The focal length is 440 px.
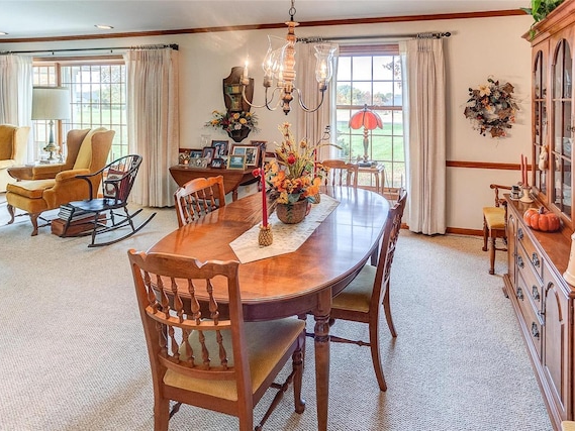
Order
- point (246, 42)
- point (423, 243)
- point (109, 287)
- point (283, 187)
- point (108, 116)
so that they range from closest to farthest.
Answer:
point (283, 187)
point (109, 287)
point (423, 243)
point (246, 42)
point (108, 116)

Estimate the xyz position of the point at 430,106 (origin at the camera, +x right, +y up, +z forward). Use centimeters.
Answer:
(154, 117, 466)

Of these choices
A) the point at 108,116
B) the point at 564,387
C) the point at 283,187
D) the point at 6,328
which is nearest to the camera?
the point at 564,387

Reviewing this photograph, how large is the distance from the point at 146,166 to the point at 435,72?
3.88 m

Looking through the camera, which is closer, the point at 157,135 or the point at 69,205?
the point at 69,205

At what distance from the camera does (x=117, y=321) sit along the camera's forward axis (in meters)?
2.84

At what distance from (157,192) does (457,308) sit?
14.1ft

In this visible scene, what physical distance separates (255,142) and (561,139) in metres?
3.67

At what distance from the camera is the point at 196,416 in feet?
6.34

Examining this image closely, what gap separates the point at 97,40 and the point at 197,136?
2029 millimetres

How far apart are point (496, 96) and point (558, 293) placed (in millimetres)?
3263

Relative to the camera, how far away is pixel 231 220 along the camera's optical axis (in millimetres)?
2534

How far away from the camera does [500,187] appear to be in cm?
408

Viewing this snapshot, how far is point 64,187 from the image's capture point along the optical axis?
16.2 feet

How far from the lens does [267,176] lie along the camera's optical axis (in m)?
2.38

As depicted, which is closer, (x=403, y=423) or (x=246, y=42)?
(x=403, y=423)

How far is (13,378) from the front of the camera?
2.22 metres

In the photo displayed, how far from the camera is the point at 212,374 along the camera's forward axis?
141 centimetres

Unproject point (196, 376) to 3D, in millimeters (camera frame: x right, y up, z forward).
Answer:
(-300, -533, 1435)

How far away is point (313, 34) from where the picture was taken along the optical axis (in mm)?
5089

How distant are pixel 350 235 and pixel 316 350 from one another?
2.25 feet

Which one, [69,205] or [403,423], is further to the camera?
[69,205]

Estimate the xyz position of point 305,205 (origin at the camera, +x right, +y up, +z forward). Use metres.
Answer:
(0.10, 0.06, 2.46)
